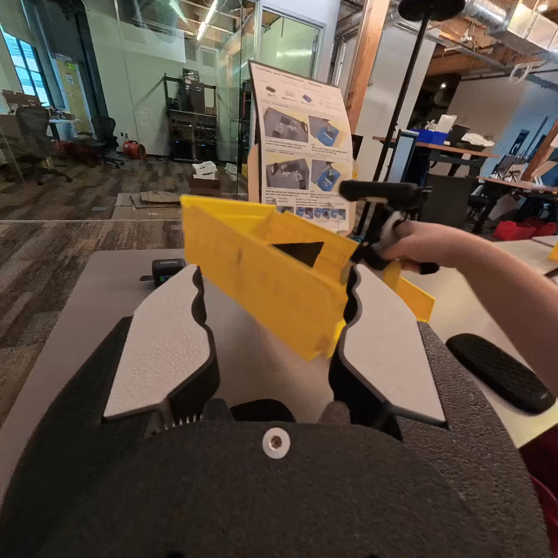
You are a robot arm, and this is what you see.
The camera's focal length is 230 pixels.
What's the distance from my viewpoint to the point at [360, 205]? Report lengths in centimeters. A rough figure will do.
411cm
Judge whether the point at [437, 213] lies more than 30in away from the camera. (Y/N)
Y
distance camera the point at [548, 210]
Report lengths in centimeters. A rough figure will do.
416cm
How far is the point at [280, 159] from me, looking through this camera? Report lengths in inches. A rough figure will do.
24in
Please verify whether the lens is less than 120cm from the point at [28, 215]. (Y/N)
N
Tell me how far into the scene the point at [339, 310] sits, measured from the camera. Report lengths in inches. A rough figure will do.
8in
